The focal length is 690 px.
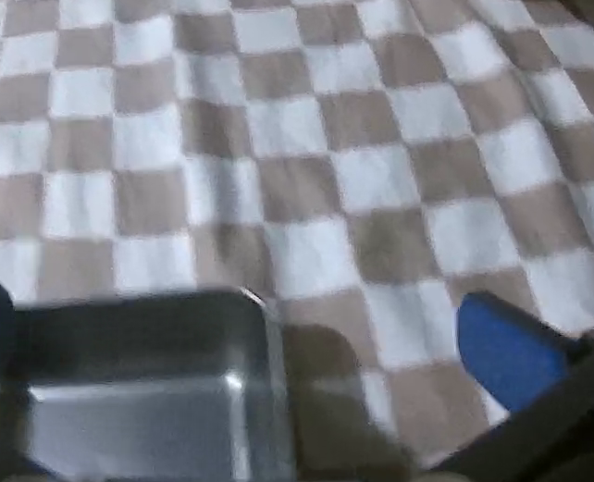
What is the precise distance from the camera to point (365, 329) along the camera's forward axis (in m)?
0.296

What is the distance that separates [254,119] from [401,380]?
0.161 meters

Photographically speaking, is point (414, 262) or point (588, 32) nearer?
point (414, 262)

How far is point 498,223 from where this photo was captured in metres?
0.322

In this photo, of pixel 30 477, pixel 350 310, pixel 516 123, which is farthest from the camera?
pixel 516 123

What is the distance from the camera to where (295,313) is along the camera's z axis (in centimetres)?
30.2

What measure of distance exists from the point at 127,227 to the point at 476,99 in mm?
199

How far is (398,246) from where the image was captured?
31.8 centimetres

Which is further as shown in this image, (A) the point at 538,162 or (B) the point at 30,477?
(A) the point at 538,162

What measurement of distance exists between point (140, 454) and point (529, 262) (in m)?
0.192

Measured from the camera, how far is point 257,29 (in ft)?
1.316

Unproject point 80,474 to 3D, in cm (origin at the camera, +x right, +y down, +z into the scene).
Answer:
(-8.6, 9.8, 26.3)

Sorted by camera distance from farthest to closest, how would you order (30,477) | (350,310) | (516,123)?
1. (516,123)
2. (350,310)
3. (30,477)

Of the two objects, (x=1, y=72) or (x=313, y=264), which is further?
(x=1, y=72)

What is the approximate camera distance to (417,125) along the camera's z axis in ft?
1.171

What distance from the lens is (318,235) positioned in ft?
1.061

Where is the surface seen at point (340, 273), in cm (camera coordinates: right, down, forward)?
(1.9, 1.5, 31.2)

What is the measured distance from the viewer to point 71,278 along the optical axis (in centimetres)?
31.4

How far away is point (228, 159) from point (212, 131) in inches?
0.78

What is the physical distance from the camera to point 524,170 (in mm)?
337

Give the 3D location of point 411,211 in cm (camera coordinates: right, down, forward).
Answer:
(5.5, -1.4, 32.8)

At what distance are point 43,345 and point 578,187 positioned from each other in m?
0.265

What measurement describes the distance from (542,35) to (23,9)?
1.121ft
